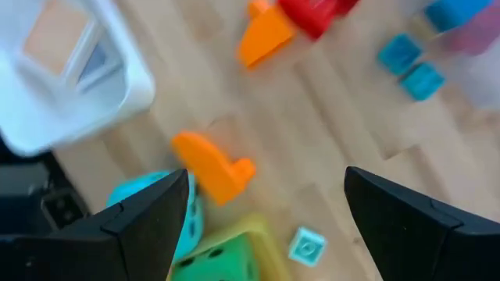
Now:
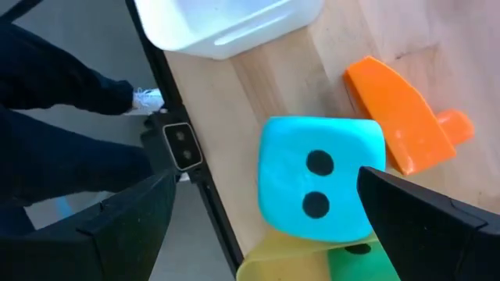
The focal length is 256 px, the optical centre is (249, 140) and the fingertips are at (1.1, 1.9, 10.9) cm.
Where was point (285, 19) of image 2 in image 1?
[126, 113]
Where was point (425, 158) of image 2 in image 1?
[224, 194]
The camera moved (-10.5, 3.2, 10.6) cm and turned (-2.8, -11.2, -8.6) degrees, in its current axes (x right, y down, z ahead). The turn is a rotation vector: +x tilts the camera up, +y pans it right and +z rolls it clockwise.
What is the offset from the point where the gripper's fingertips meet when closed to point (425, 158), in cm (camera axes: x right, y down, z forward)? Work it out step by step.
In image 1: (224, 194)
Lens distortion: small
Without the rotation = (224, 194) rotated by (2.8, 11.2, 8.6) degrees = (267, 180)
Disparity in x = 267 − 425 = -158 px
Pixels from centre = 267 − 249 = 18 px
Depth = (focal length × move right − pixels from centre × move ahead) / disparity = (256 × (-10.5) − 18 × 10.6) / (-158) = (-2688 − 190.8) / (-158) = -2878.8 / (-158) = 18.2 cm
Right of the camera ≈ 12.7 cm
Down from the camera ≈ 1.3 cm
From the fingertips = (right, down, depth) − fingertips = (12.7, 1.3, 18.2) − (1.1, 1.9, 10.9) = (11.6, -0.6, 7.3) cm
Would closing now pinch that exact spot? no
